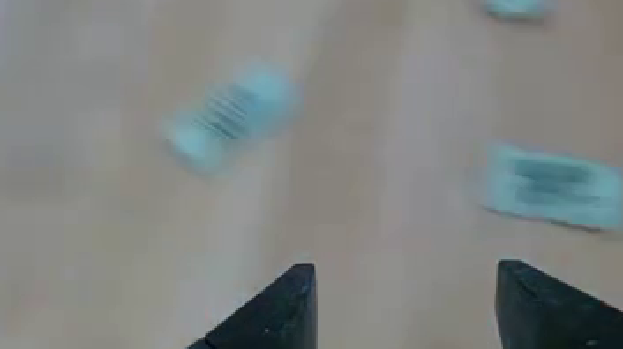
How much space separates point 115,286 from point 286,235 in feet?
0.27

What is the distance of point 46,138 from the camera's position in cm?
30.0

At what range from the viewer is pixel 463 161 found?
0.834ft

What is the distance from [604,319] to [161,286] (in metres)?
0.21

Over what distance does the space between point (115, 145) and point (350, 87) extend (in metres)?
0.12

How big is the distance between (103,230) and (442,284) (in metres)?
0.16

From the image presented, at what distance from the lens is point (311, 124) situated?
275mm

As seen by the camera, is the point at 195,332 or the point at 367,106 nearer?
the point at 195,332

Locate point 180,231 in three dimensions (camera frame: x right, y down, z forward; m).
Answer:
(-0.059, 0.026, 0.267)

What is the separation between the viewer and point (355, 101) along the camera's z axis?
27.6 centimetres

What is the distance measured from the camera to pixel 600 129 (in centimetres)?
24.8

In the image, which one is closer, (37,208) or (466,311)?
(466,311)

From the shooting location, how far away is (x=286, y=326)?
0.256ft

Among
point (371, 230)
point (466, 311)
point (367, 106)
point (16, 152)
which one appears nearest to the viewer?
point (466, 311)

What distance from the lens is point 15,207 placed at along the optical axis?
0.29 metres

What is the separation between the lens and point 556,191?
0.24 metres

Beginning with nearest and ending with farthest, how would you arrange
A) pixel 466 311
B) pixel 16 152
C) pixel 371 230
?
pixel 466 311, pixel 371 230, pixel 16 152

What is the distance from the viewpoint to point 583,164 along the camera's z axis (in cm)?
24.1

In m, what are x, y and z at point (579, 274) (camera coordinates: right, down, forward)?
(0.110, 0.041, 0.227)

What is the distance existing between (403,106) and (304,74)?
0.05 meters

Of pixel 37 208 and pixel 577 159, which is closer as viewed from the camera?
pixel 577 159

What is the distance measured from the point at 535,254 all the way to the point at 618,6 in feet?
0.44

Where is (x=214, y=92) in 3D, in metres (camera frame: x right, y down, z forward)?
(-0.048, -0.041, 0.292)
